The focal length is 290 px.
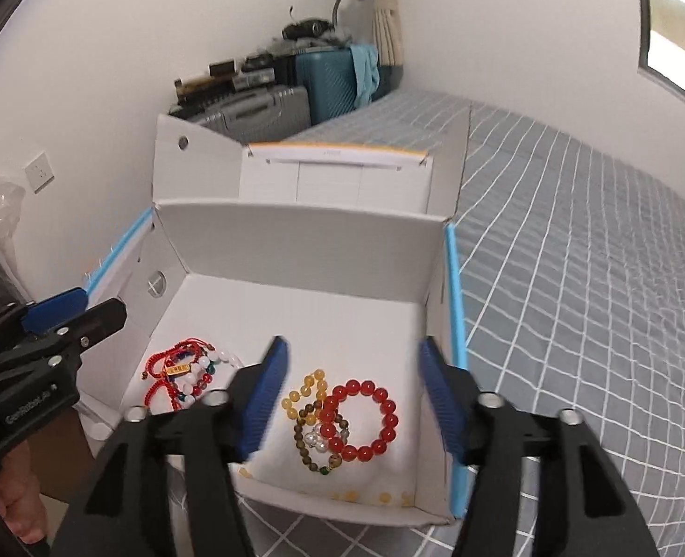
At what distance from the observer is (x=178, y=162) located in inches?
12.76

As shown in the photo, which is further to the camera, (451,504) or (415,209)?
(415,209)

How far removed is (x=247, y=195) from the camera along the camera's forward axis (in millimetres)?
506

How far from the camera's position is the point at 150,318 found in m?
0.305

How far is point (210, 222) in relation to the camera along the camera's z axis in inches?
11.70

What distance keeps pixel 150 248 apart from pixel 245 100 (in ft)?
2.133

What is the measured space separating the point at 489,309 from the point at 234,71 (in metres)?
0.948

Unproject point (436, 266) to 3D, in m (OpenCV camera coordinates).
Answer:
(0.093, -0.012, 0.273)

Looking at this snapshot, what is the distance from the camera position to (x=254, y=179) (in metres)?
0.499

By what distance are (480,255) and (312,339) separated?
272 millimetres

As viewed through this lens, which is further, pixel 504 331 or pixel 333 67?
pixel 333 67

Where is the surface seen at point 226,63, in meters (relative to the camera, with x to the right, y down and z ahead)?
(-0.378, -0.671, 0.663)

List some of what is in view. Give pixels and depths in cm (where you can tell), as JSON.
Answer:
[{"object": "white-pink bead bracelet", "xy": [195, 379]}, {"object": "red bead bracelet", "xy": [363, 419]}, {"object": "open white cardboard box", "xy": [303, 244], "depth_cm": 29.6}, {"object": "bed", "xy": [583, 248], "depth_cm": 40.5}]

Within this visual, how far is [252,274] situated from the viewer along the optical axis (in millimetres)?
349

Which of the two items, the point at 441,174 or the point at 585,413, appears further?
the point at 441,174

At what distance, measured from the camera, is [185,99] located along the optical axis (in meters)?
0.641

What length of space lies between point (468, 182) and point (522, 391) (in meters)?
0.475

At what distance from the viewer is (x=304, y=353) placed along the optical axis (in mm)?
294
